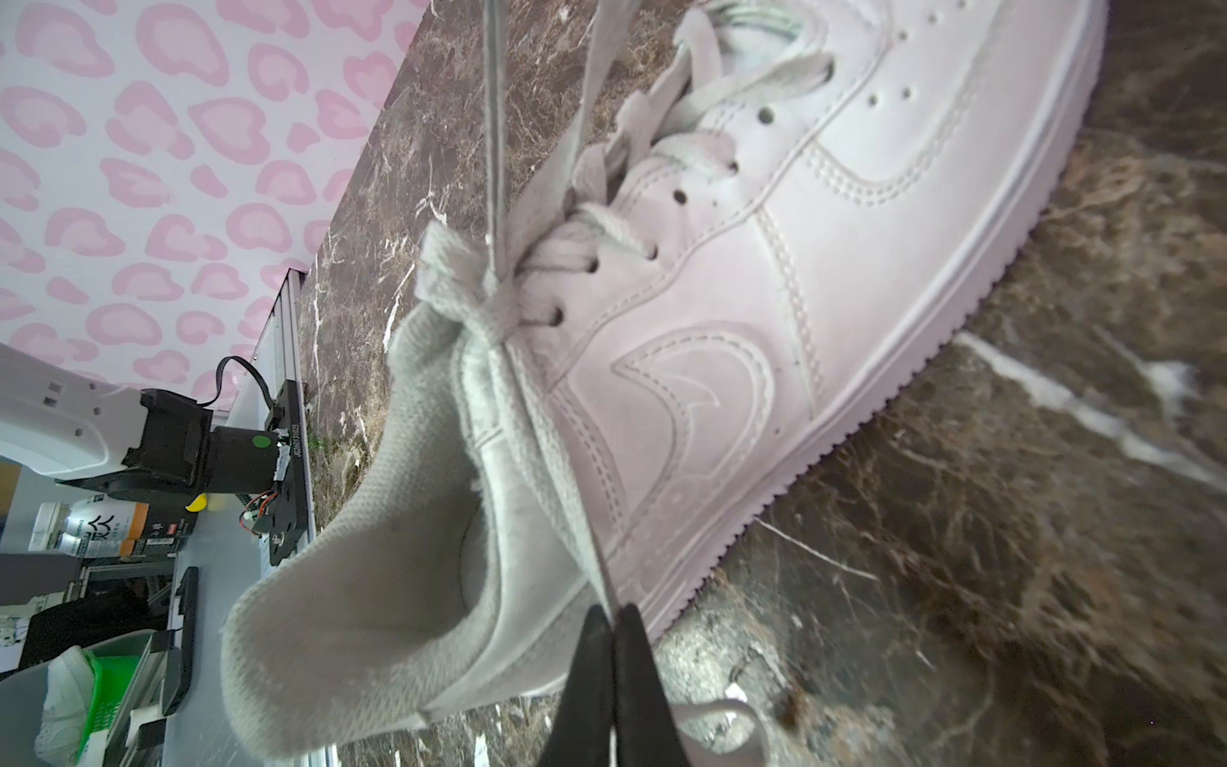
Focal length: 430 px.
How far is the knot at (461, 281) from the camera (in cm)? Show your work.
True span ~ 2.4 cm
Endpoints: (421, 252), (518, 323)
Apparent span = sqrt((518 - 421)**2 + (323 - 252)**2) = 120 px
Depth = focal length * true span / apparent span = 430 * 2.4 / 120 = 8.6 cm
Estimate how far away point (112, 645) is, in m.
1.050
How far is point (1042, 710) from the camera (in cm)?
9.9
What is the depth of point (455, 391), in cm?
9.5
